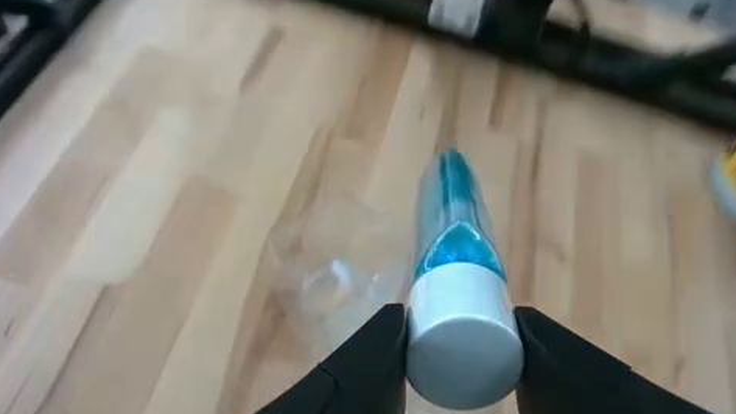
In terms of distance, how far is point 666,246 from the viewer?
41.7cm

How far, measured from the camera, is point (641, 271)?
39.9cm

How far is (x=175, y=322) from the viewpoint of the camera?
331mm

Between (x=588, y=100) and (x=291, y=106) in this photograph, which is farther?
(x=588, y=100)

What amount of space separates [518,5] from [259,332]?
0.369 m

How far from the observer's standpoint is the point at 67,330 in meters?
0.321

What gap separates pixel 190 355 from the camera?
0.322 meters

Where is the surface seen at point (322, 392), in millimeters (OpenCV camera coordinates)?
(-6, 25, 67)

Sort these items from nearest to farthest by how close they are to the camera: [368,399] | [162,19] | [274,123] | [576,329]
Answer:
1. [368,399]
2. [576,329]
3. [274,123]
4. [162,19]

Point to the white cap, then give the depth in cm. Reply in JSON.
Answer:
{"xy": [464, 336], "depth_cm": 8.7}

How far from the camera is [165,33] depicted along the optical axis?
462 mm

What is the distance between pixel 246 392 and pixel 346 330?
2.91 inches

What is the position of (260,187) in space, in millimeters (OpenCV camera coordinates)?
(-80, -14, 393)

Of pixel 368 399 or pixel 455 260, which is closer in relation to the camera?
pixel 368 399

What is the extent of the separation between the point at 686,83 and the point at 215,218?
486 millimetres

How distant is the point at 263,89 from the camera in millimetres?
445

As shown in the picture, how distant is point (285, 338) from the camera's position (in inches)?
13.18

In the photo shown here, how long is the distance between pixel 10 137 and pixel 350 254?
259 millimetres
